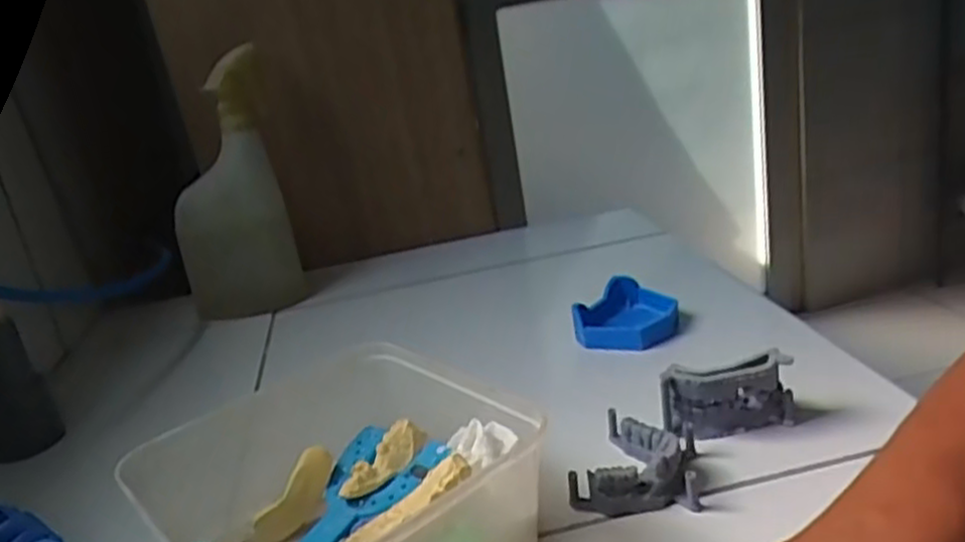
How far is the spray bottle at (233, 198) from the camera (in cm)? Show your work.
Edge pixels: (219, 59), (275, 311)
True size ≈ 24.8 cm
Size in the image = √((275 - 219)² + (311 - 59)²) = 258 px
Focal length ≈ 770 px
Depth = focal length · true size / size in the image = 770 · 24.8 / 258 = 74.0 cm
